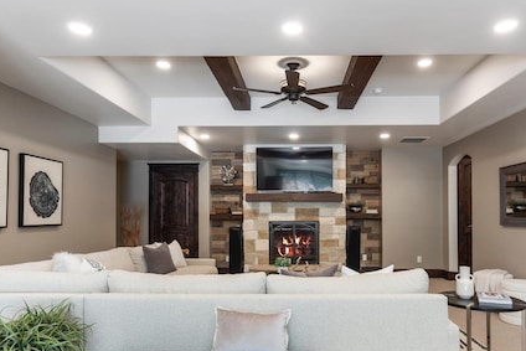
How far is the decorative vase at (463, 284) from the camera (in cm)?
278.9
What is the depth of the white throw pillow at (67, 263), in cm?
309.8
